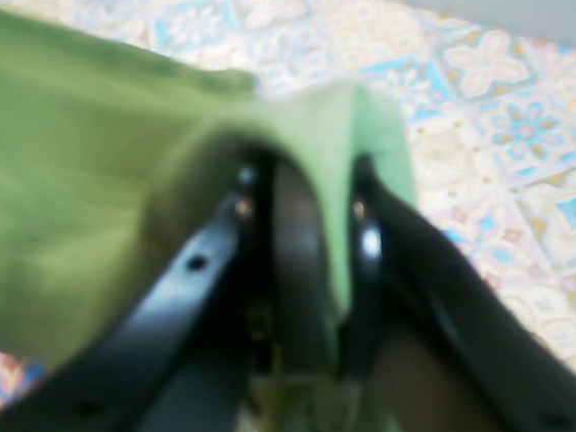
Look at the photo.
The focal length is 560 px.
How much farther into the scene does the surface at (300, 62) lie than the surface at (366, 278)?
458 mm.
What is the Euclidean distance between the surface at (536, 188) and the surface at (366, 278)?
401 mm.
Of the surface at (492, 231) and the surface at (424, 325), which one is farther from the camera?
The surface at (492, 231).
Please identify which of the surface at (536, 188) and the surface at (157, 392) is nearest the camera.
The surface at (157, 392).
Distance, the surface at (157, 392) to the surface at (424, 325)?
36 mm.
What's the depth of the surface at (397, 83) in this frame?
524 mm.
